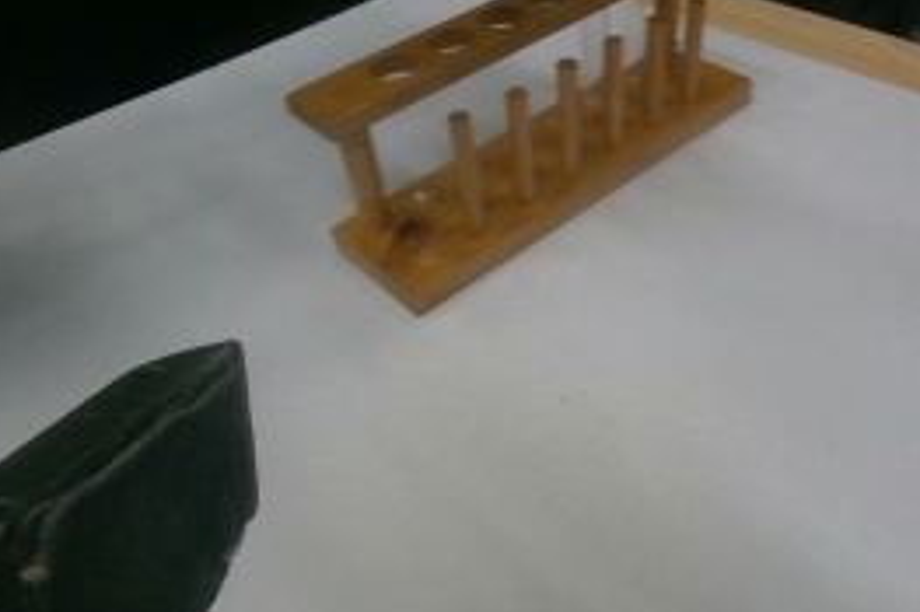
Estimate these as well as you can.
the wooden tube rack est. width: 103 mm
